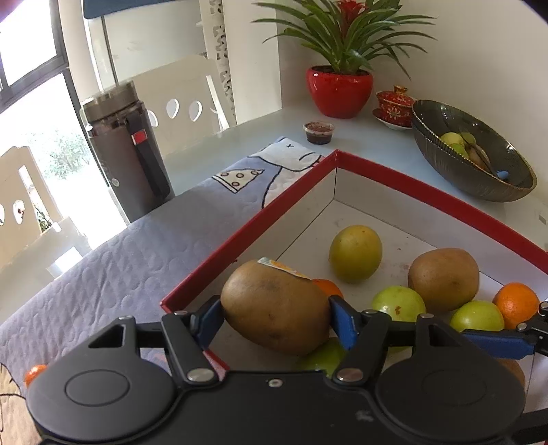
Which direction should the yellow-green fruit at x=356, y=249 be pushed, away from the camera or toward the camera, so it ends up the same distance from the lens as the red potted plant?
away from the camera

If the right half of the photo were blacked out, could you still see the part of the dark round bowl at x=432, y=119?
no

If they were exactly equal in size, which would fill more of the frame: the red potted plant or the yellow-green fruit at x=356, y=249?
the yellow-green fruit

